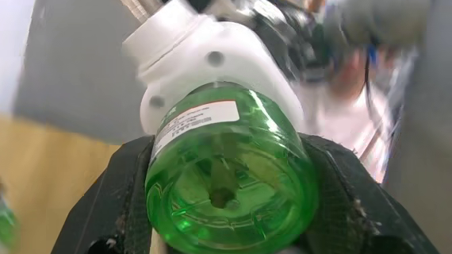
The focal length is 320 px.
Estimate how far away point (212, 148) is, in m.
0.072
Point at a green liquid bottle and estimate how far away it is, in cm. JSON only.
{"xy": [232, 191], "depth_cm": 7.8}
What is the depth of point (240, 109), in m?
0.080
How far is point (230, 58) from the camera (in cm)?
10.6
